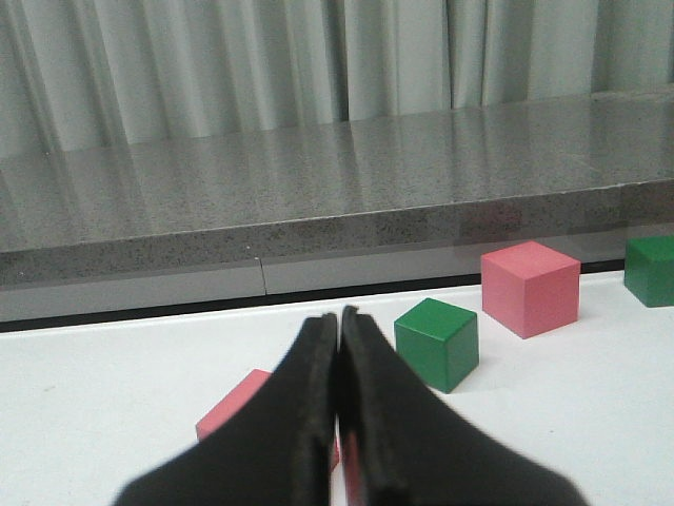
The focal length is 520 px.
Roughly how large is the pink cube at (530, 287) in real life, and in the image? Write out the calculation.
Physical size: about 9.1 cm
Edges: (530, 241), (530, 335)
Size in pixels = 335 - 241 = 94 px
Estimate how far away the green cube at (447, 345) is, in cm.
41.0
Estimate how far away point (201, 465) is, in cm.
6.2
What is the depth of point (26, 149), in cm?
118.3
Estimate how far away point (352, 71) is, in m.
1.117
